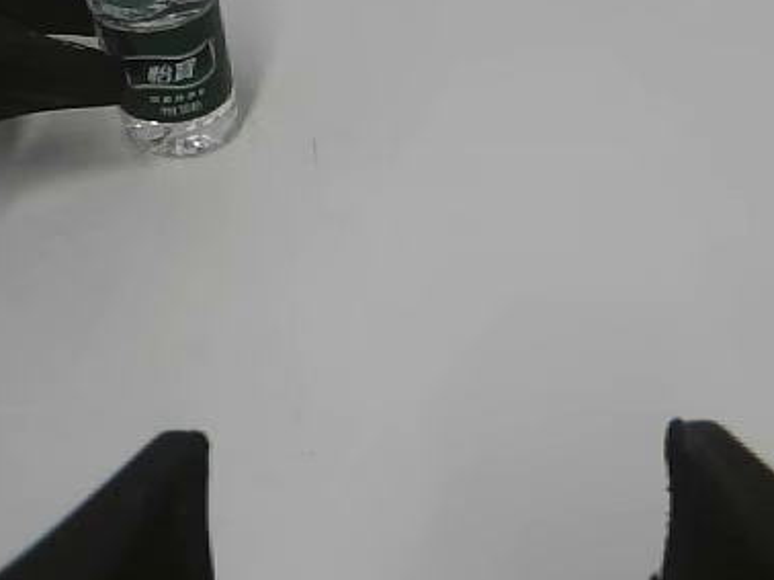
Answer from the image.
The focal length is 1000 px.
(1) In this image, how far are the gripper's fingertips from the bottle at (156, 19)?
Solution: ~366 mm
